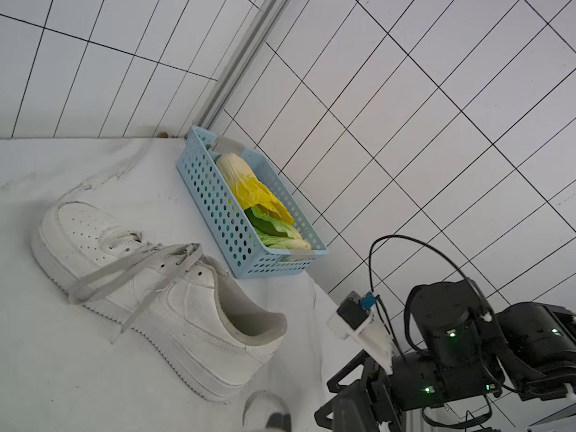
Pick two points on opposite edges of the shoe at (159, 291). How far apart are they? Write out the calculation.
True span: about 26.2 cm
Endpoints: (47, 211), (262, 364)
Span in the image = sqrt((262 - 47)^2 + (364 - 211)^2) = 264 px
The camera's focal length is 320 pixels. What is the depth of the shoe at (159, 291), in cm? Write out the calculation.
Distance from the camera = focal length * true span / span in the image = 320 * 26.2 / 264 = 31.8 cm
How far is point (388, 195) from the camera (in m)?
0.65
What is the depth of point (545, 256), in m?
0.59
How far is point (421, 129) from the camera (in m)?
0.60
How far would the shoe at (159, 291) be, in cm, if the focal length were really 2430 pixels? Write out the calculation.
Distance from the camera = focal length * true span / span in the image = 2430 * 26.2 / 264 = 241.2 cm
